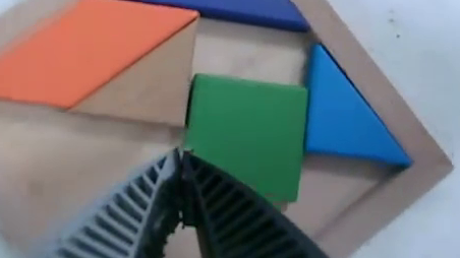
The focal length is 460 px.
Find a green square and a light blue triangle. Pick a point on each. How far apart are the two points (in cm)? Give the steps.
Green square: at (249, 130), depth ~ 13.6 cm
Light blue triangle: at (340, 118), depth ~ 14.0 cm
Gap across the image ~ 2.8 cm
Depth gap = 14.0 - 13.6 = 0.4 cm
Straight-line distance = sqrt(gap across the image**2 + depth gap**2) = sqrt(2.8**2 + 0.4**2) = 2.8 cm
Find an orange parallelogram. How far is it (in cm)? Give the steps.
Position in the image: (74, 48)
Edges: (52, 18), (100, 88)
Span in pixels = sqrt((100 - 52)**2 + (88 - 18)**2) = 85 px
True span ~ 2.5 cm
Depth = focal length * true span / span in pixels = 460 * 2.5 / 85 = 13.5 cm
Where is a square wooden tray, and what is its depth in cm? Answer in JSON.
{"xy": [330, 34], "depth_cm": 14.4}
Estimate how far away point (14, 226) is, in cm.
13.7
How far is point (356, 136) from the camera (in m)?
0.140
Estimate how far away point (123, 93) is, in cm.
13.7
